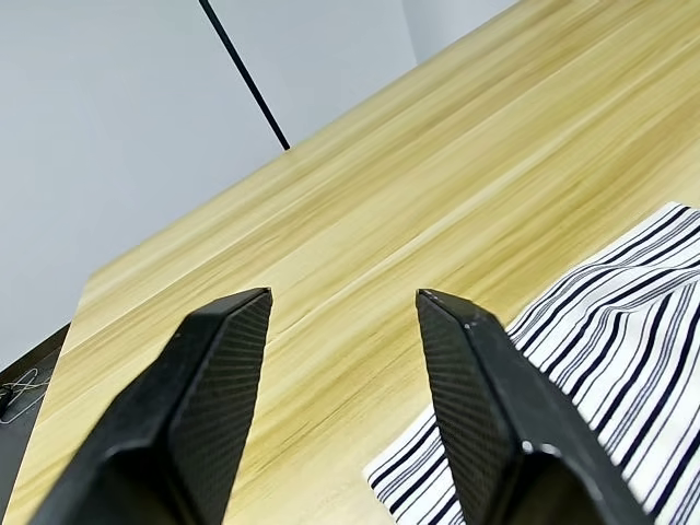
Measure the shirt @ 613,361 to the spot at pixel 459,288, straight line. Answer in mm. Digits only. 123
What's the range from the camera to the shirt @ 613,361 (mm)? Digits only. 206
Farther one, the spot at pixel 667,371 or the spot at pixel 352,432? spot at pixel 352,432
